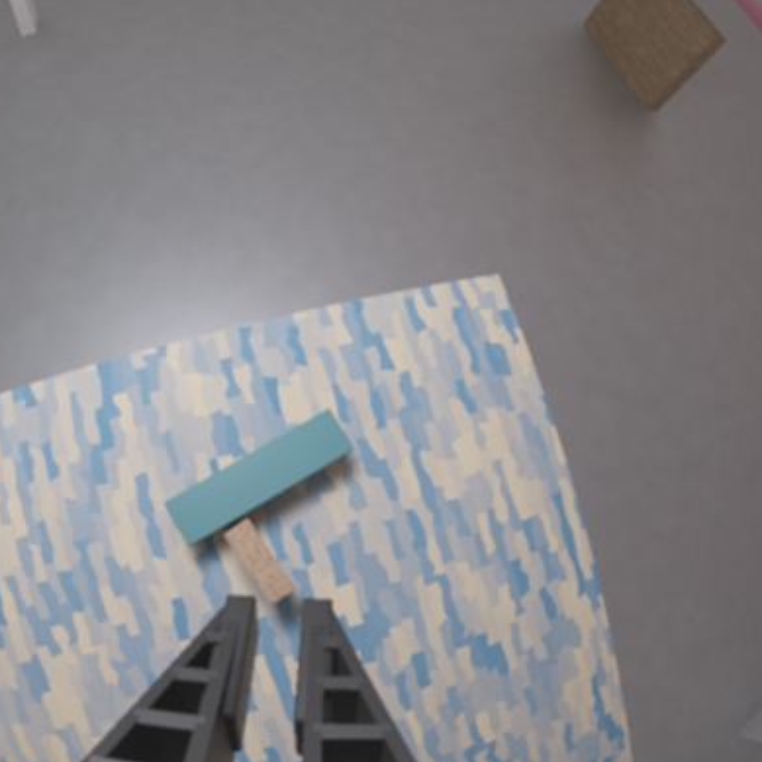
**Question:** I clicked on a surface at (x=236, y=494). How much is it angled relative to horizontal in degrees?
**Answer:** 0 deg

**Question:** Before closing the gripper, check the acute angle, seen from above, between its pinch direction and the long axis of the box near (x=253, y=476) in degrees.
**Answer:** 33 deg

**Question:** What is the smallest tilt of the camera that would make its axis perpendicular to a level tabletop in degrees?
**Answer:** 22 deg

